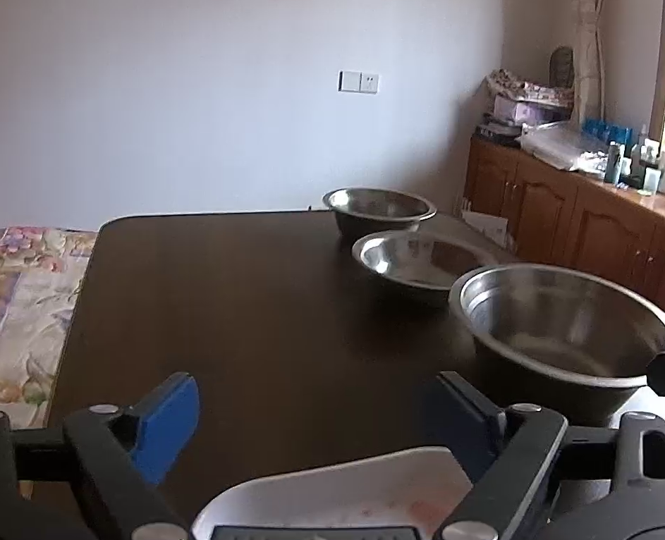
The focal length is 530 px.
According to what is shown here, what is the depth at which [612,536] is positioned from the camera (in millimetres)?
55

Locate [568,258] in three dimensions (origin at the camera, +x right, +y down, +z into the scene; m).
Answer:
(0.803, -0.037, 1.663)

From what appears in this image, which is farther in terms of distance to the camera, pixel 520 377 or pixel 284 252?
pixel 284 252

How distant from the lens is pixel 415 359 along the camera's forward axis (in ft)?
1.209

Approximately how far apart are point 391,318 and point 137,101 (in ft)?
5.583

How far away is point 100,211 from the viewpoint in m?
1.910

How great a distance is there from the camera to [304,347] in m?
0.372

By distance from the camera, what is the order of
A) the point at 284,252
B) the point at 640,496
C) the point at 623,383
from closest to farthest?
the point at 640,496 → the point at 623,383 → the point at 284,252

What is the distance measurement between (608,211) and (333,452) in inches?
59.16

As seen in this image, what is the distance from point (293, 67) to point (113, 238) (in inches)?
61.27

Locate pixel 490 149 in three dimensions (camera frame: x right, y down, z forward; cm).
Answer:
(66.2, -50.2, 208.5)

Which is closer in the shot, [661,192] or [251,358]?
[251,358]

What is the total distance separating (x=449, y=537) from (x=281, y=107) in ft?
6.597

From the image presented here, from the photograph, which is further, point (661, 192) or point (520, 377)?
point (661, 192)

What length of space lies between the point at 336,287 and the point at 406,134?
5.853ft

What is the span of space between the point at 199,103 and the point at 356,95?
61.8 centimetres

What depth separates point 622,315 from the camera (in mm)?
344

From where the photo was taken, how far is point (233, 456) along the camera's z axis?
261 mm

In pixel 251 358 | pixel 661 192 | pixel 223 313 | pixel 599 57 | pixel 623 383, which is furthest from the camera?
pixel 599 57

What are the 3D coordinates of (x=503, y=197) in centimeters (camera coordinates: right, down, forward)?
(68.7, -29.1, 202.1)

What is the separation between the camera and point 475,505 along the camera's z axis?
6.7 centimetres

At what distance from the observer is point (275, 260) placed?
515 millimetres

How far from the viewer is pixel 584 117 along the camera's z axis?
1841mm
